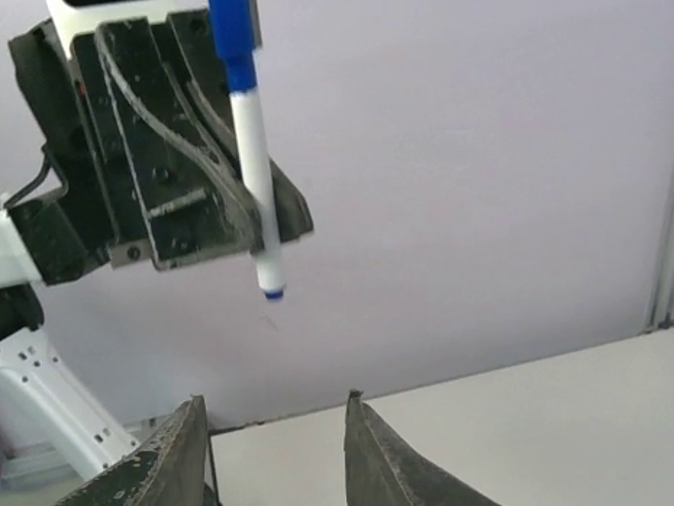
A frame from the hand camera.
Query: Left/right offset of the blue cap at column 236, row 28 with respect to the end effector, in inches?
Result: 0.4 in to the left
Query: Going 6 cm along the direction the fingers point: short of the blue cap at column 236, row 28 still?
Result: yes
